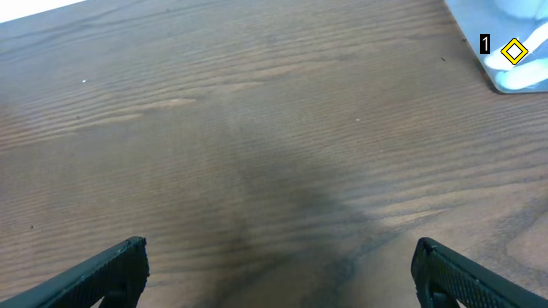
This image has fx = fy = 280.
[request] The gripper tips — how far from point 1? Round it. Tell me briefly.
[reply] Distance is 29 cm.
